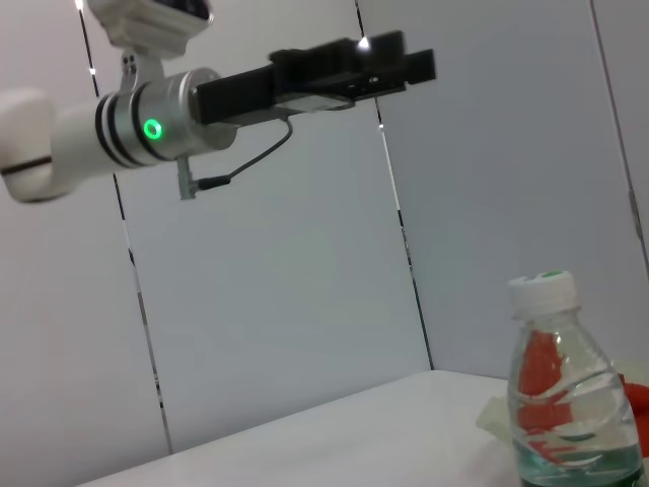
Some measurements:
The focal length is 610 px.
From the viewpoint of this photo, the spot at (x=315, y=279) is 36 inches away.
Out of the spot at (x=633, y=465) and the spot at (x=163, y=375), closest to the camera is the spot at (x=633, y=465).
Comparing the spot at (x=546, y=443) and the spot at (x=259, y=295), the smaller distance from the camera belongs to the spot at (x=546, y=443).
